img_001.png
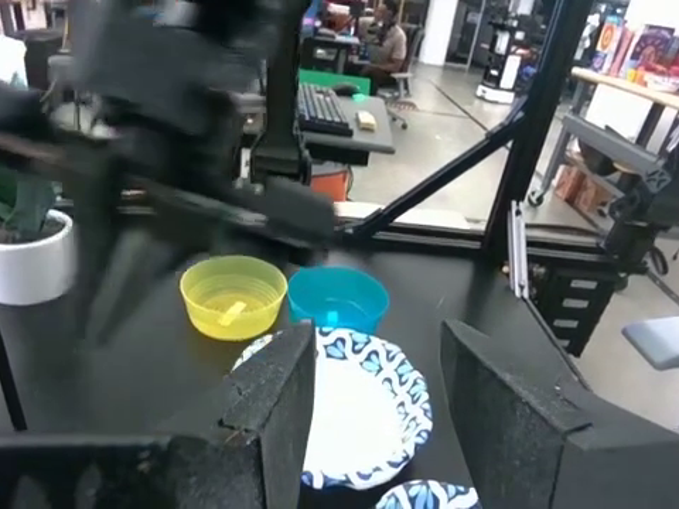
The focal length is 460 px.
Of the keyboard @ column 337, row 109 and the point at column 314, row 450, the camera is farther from the keyboard @ column 337, row 109.
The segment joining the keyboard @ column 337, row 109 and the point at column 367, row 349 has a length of 890 millimetres.
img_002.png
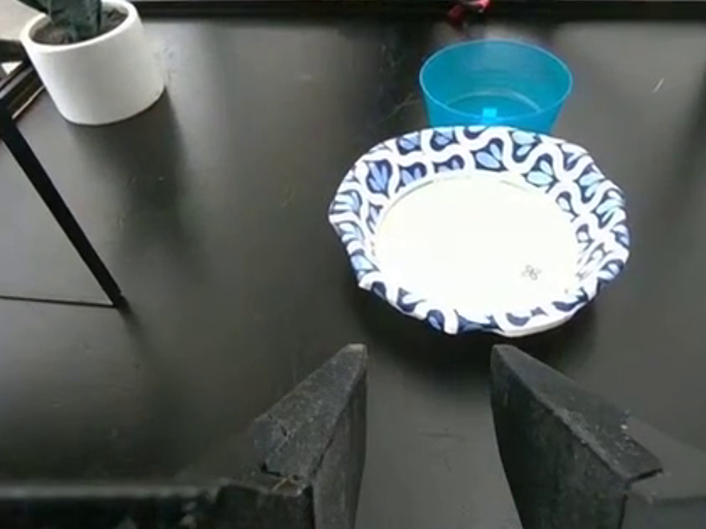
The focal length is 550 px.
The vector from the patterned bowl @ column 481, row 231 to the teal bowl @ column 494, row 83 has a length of 179 millimetres.
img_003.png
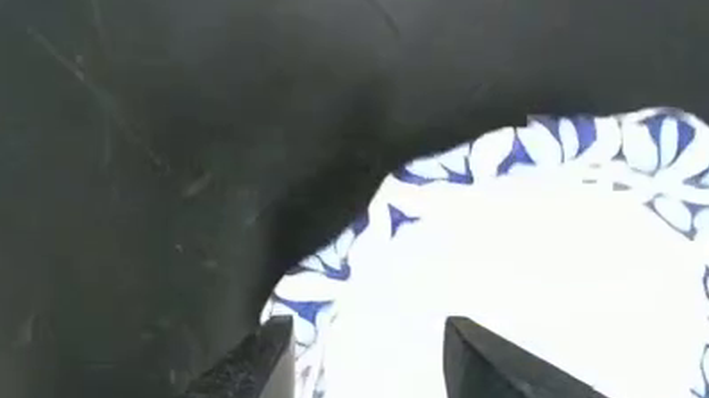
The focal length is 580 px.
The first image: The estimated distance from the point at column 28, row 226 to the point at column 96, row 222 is 355 millimetres.
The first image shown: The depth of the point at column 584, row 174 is 3271 millimetres.
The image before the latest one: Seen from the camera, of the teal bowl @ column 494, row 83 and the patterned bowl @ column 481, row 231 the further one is the teal bowl.
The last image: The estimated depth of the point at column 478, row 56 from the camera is 188 millimetres.
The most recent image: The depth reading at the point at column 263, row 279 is 197 millimetres.
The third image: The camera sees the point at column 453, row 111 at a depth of 192 millimetres.
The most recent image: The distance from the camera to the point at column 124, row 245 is 187 millimetres.
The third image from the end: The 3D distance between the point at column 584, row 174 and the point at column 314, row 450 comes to 3471 millimetres.
